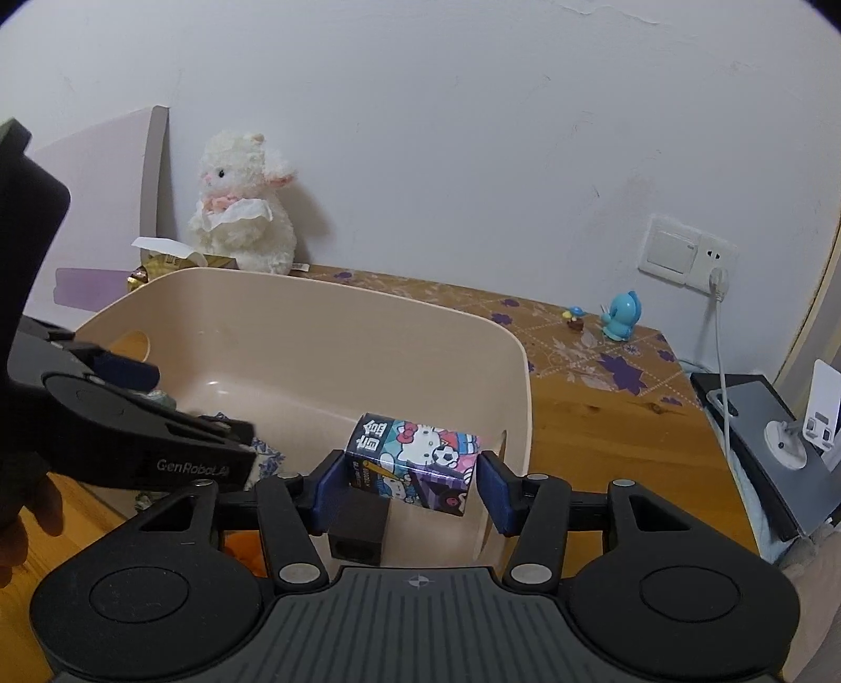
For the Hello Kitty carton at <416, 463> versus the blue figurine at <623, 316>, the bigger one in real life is the blue figurine.
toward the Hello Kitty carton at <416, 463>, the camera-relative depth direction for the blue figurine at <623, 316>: closer
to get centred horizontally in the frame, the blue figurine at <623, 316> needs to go left.
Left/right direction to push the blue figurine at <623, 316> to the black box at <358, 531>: left.
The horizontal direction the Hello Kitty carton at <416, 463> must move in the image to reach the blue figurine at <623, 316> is right.
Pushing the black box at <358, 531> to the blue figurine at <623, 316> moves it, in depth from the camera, farther
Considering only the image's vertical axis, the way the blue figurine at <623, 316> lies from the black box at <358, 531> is up.
